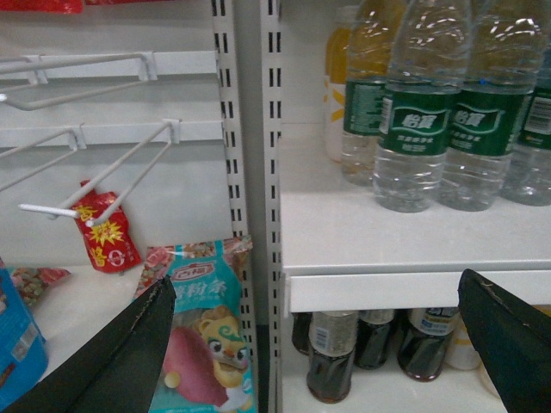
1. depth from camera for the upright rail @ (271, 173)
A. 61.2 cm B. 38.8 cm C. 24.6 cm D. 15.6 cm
A
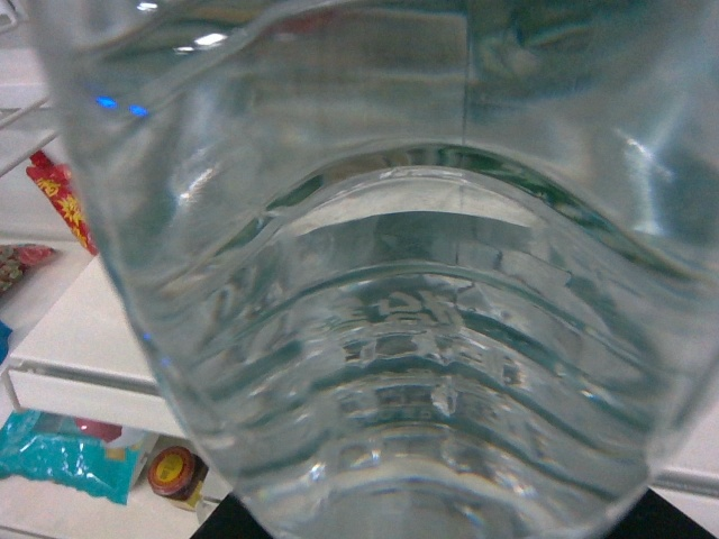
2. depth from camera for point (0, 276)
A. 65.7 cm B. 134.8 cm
A
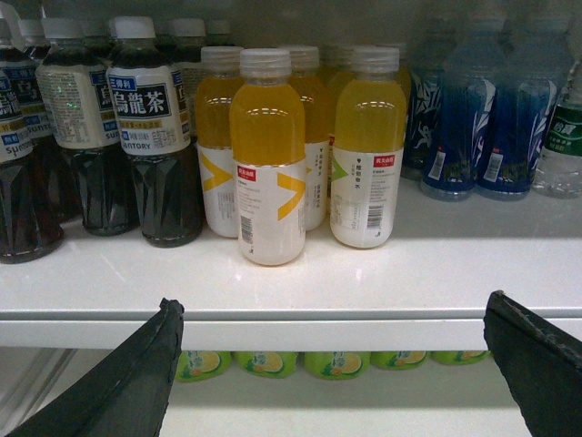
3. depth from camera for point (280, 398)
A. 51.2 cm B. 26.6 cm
A
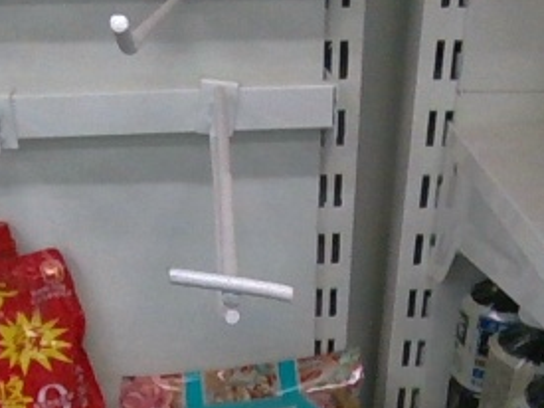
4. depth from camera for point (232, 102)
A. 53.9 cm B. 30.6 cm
A
